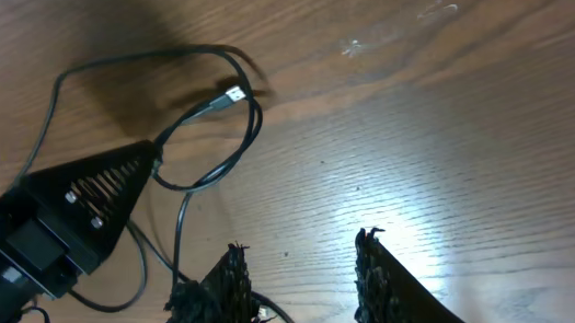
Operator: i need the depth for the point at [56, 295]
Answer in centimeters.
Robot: 21.1 cm
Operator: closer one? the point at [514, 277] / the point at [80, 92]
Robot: the point at [514, 277]
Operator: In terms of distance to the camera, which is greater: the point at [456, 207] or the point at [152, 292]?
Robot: the point at [152, 292]
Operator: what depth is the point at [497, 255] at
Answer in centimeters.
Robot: 28.0 cm
